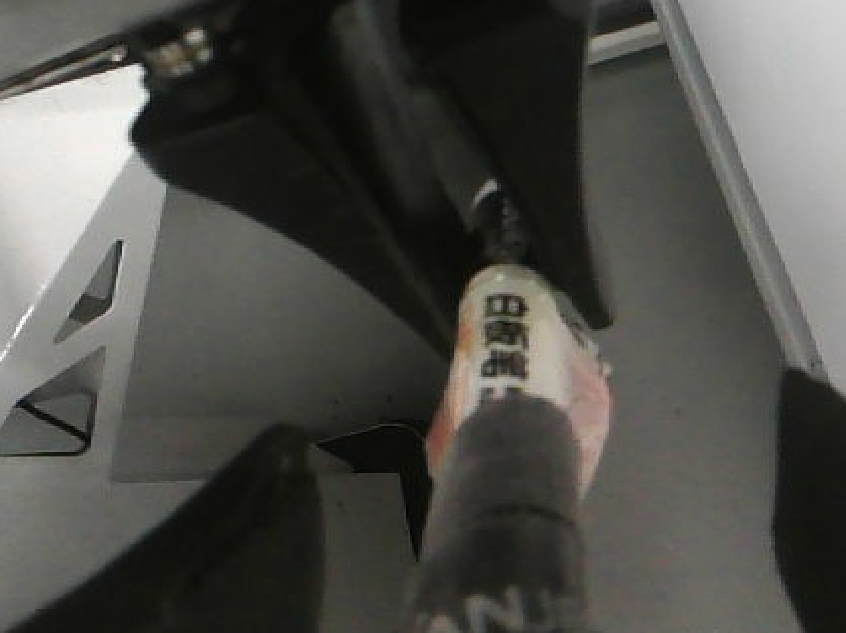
Distance from the claw tips to the cap near [503, 564] is estimated at 2.5 centimeters.
